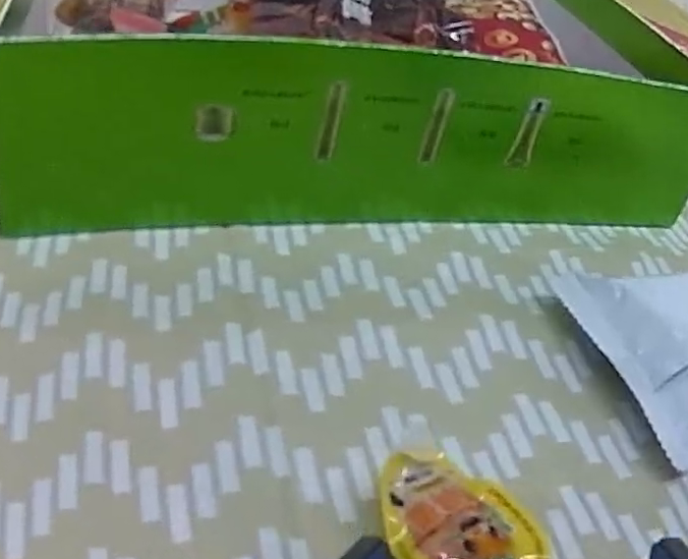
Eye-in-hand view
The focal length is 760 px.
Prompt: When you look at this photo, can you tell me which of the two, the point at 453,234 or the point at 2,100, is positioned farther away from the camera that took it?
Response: point at 453,234

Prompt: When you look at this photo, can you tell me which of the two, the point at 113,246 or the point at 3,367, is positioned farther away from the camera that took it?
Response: point at 113,246

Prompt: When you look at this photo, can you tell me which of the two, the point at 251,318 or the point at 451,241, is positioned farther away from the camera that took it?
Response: point at 451,241

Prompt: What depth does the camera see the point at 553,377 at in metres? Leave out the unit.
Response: 0.228

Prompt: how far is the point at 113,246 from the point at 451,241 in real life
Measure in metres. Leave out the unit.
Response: 0.121

